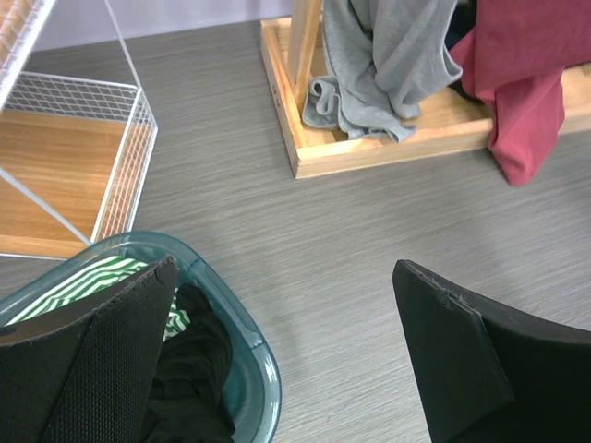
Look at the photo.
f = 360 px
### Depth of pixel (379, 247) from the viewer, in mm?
467 millimetres.

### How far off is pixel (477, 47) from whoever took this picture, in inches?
19.0 inches.

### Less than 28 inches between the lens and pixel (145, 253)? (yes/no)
Yes.

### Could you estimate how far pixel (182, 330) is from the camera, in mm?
368 millimetres.

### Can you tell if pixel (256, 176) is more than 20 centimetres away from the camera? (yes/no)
Yes.

